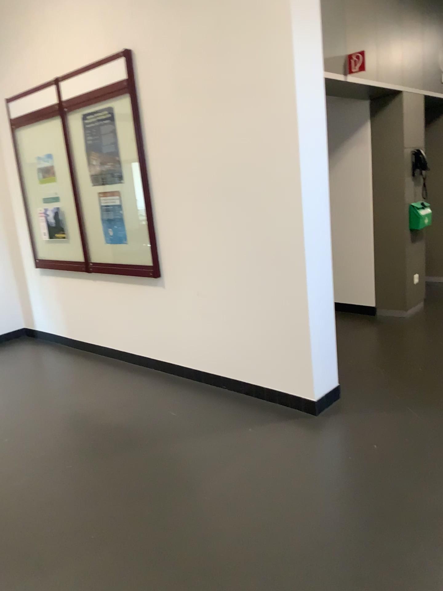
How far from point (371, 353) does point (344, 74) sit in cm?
213

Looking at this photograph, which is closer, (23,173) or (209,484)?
(209,484)

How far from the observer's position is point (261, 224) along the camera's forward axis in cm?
298

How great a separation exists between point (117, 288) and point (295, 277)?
182 cm

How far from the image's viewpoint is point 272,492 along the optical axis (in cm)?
232

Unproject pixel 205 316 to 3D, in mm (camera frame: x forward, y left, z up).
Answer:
(3508, 122, -161)

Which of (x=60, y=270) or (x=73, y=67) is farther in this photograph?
(x=60, y=270)

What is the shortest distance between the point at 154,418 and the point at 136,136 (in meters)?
1.97

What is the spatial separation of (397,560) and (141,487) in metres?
1.23

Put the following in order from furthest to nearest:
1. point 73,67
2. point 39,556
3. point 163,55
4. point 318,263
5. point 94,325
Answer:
point 94,325 > point 73,67 > point 163,55 > point 318,263 > point 39,556

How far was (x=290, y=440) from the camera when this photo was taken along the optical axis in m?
2.76

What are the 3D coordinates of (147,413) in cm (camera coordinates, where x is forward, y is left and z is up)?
(327, 50, -80)

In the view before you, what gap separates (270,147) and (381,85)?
1.79m

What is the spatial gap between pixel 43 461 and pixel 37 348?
2.30m

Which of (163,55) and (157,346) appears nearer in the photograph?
(163,55)

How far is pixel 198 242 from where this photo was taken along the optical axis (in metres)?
3.38

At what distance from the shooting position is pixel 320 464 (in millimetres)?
2510

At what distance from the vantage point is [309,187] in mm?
2791

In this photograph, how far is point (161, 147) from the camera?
340cm

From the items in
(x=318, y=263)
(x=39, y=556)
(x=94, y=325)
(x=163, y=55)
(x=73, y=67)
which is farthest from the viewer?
(x=94, y=325)

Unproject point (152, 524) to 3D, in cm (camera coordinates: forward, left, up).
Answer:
(217, 31, -102)

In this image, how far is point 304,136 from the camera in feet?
8.96

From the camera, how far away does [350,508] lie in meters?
2.16
